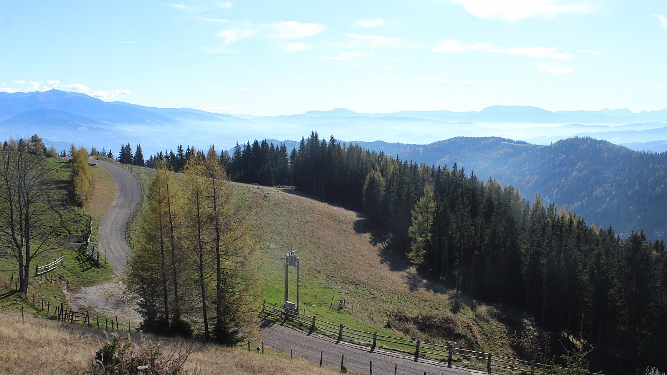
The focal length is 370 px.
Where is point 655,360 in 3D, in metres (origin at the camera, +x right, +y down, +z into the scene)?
(34.32, 18.48, 39.47)

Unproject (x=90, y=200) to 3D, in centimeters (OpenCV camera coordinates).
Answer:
(-3369, 185, 5144)

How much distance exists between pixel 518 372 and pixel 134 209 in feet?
158

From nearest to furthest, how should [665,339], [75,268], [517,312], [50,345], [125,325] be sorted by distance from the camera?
[50,345], [125,325], [75,268], [665,339], [517,312]

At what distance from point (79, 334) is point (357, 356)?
15.1 meters

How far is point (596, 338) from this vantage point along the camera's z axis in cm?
4803

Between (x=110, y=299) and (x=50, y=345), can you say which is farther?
(x=110, y=299)

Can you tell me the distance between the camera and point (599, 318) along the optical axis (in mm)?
46719

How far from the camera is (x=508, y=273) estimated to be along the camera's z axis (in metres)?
56.0

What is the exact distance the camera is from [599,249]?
156 feet

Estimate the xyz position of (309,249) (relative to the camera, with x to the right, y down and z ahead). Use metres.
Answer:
(-3.45, 8.89, 52.88)

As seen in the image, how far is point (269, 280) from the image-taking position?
37844 mm

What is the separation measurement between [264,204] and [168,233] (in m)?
46.2

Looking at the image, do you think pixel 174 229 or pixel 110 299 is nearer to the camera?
pixel 174 229

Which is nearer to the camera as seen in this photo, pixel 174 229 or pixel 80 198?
pixel 174 229

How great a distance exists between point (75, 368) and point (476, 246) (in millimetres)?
57663

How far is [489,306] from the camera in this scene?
49.2m

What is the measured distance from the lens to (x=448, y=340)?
33125 millimetres

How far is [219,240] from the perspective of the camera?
65.1 feet

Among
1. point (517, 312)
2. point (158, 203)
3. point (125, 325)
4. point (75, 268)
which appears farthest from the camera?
point (517, 312)

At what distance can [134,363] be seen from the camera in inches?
452

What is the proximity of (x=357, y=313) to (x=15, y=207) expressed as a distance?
27.7 meters

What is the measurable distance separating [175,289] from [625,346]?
51423 mm
